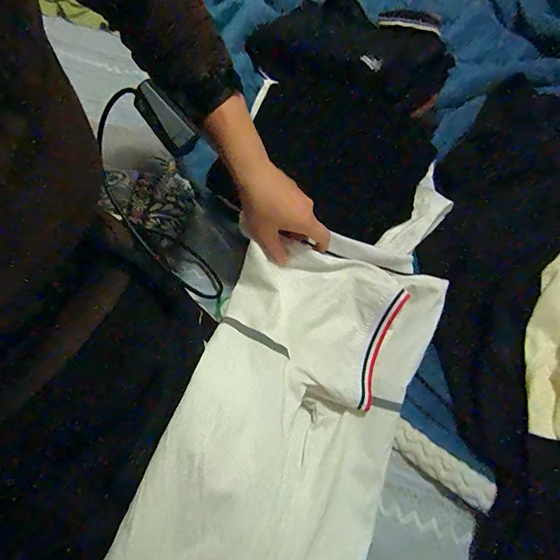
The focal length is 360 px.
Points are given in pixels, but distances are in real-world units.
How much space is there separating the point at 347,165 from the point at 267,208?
196 millimetres

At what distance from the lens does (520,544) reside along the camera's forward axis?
1.223ft

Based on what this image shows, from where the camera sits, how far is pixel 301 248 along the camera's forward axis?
1.493 ft

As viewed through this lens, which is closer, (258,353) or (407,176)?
(258,353)

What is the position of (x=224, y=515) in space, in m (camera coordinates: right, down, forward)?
(-0.049, 0.209, 0.322)

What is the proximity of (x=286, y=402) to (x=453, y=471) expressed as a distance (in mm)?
200

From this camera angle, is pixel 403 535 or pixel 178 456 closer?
pixel 178 456

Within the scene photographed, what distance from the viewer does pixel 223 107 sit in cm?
36.1

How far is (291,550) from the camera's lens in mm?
343

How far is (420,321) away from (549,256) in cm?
19.8

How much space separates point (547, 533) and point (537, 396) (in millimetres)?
131

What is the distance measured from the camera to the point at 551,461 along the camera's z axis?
378mm

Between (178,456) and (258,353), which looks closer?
(178,456)

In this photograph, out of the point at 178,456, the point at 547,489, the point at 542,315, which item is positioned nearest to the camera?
the point at 178,456

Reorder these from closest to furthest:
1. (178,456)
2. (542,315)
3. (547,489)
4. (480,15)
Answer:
1. (178,456)
2. (547,489)
3. (542,315)
4. (480,15)

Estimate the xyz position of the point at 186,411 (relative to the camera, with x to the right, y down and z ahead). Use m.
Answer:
(-0.086, 0.121, 0.334)

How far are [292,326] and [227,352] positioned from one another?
0.09 metres

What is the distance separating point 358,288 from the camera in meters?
0.44

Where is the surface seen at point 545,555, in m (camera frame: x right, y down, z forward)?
(0.262, 0.272, 0.358)

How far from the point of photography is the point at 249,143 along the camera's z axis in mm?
383

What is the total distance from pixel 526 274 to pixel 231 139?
1.322 ft

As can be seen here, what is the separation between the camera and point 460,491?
393 millimetres

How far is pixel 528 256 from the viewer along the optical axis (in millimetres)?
477
